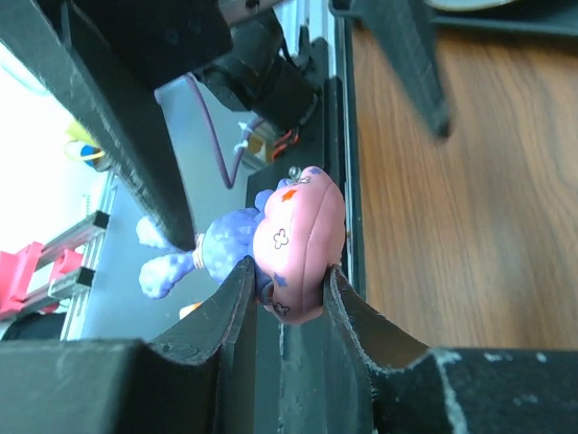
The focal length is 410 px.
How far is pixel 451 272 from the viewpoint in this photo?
0.921 ft

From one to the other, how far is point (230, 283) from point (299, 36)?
1.503 ft

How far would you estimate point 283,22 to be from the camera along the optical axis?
1.788ft

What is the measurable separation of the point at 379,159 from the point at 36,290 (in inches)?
29.60

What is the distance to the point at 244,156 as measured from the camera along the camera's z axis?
20.27 inches

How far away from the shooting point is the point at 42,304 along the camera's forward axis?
30.86 inches

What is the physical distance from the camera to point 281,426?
0.324 m

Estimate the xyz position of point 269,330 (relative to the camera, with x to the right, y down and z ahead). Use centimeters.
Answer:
(-1.8, 10.3, 37.0)

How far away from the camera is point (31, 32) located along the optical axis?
0.357ft

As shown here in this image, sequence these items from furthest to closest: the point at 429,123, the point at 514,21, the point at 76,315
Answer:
the point at 76,315 > the point at 514,21 > the point at 429,123

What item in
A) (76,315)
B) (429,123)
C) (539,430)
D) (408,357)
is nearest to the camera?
(539,430)

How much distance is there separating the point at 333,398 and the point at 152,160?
87 mm

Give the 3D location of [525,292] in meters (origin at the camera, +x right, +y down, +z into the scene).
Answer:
(0.143, 0.045, 0.244)

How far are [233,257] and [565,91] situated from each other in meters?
0.258

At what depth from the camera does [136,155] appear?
0.120 metres

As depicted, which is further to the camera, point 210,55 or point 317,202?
point 210,55

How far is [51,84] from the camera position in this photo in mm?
113

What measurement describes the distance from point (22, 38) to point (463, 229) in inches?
10.56

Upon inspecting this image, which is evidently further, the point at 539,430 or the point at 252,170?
the point at 252,170

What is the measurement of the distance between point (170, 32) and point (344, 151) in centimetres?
26.7

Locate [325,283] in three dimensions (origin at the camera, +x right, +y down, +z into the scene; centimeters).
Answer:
(1.1, 2.0, 12.4)

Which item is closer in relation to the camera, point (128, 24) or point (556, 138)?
point (128, 24)

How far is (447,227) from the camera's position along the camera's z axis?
0.295 m
